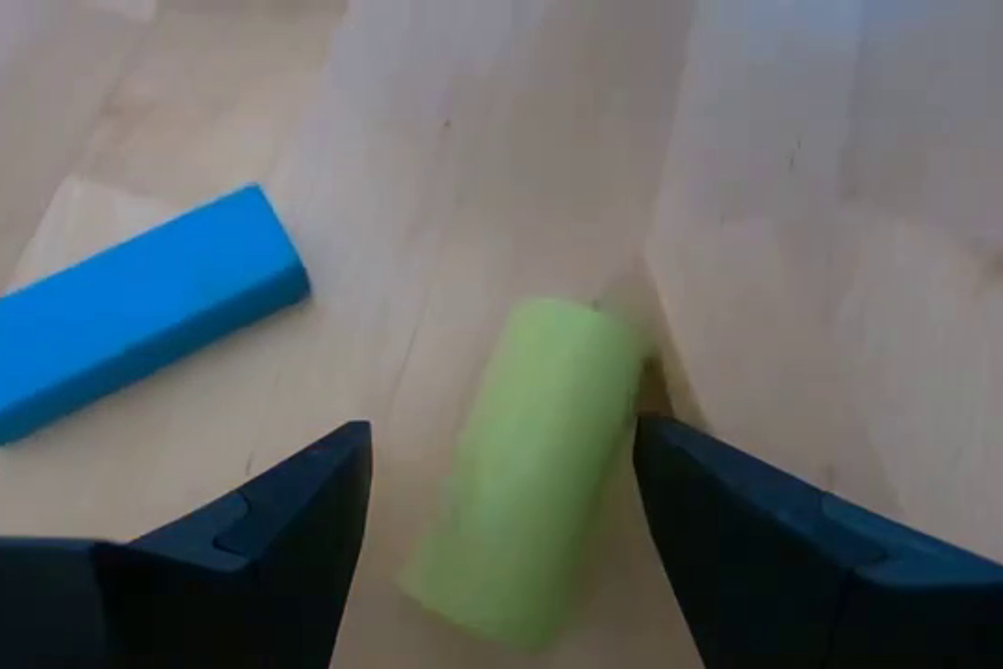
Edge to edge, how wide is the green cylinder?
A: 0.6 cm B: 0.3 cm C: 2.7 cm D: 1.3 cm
C
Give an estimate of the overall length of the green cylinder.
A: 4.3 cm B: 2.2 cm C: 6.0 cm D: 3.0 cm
C
